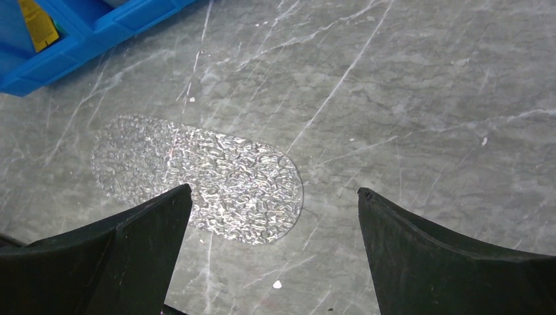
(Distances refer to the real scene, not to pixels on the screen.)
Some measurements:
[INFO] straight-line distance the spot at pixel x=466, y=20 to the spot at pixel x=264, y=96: 23 cm
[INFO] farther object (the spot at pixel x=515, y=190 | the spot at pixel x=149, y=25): the spot at pixel x=149, y=25
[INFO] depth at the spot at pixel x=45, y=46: 41 cm
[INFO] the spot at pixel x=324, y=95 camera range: 32 cm
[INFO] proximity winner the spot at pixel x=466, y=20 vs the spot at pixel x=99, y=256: the spot at pixel x=99, y=256
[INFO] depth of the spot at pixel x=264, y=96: 34 cm
